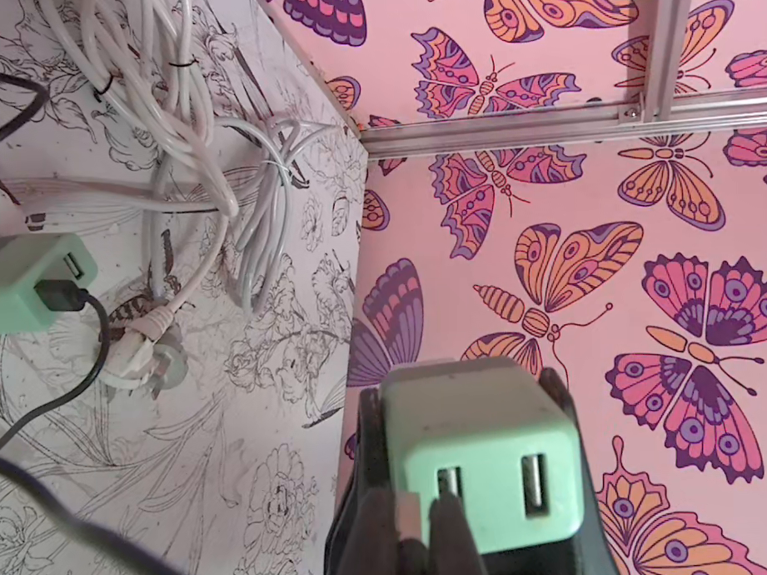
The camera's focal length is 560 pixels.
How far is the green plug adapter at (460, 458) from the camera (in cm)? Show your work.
Real size ≈ 4.1 cm
Opposite edges: (391, 467), (580, 443)
Size in pixels = √((580 - 391)² + (467 - 443)²) = 191 px
Depth = focal length × real size / size in pixels = 560 × 4.1 / 191 = 12.0 cm
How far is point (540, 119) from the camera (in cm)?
78.5
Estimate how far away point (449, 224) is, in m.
0.801
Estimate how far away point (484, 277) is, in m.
0.757
